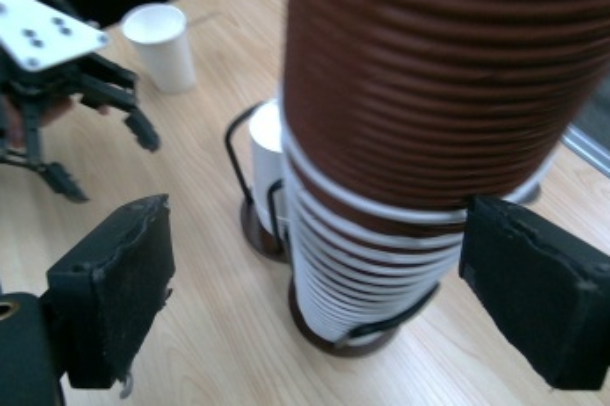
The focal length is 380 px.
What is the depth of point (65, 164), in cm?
46.9
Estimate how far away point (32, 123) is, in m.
0.288
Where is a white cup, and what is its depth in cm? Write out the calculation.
Position in the image: (153, 23)
Opposite edges: (138, 52), (188, 43)
Apparent span = √((188 − 138)² + (52 − 43)²) = 51 px
Real span ≈ 6.0 cm
Depth = focal length × real span ÷ apparent span = 380 × 6.0 ÷ 51 = 44.7 cm
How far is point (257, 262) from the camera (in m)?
0.388
